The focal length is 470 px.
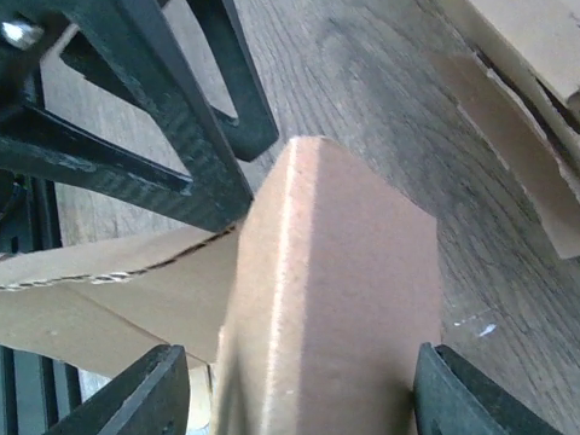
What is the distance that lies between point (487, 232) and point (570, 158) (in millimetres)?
67

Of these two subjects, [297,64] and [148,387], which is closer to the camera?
[148,387]

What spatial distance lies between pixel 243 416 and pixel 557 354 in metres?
0.251

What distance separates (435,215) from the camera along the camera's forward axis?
1.056 feet

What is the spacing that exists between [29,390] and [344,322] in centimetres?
32.8

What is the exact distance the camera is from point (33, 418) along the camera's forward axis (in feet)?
1.058

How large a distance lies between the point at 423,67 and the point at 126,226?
0.272 m

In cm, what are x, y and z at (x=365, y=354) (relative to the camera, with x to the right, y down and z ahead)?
(1.4, 2.6, 8.9)

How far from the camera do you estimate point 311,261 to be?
3.34 inches

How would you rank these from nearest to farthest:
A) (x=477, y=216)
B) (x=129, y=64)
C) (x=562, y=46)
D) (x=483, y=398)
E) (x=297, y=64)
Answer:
(x=483, y=398)
(x=129, y=64)
(x=562, y=46)
(x=477, y=216)
(x=297, y=64)

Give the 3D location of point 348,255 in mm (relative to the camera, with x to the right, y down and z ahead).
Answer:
(12, 7, 93)

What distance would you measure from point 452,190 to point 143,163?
0.844 ft

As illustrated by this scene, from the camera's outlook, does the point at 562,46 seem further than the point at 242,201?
Yes

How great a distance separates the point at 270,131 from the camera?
161 mm

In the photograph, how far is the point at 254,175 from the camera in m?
0.369

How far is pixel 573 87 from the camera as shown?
0.764 ft

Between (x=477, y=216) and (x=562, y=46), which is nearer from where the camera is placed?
(x=562, y=46)

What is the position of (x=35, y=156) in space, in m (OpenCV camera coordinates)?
(-0.059, -0.014, 0.108)

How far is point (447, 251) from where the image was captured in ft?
1.015

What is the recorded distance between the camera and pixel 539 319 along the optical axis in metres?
0.279

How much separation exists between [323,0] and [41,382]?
39.4cm

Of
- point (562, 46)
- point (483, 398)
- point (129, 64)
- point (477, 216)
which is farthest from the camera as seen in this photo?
point (477, 216)

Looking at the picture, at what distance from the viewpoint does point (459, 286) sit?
298 millimetres
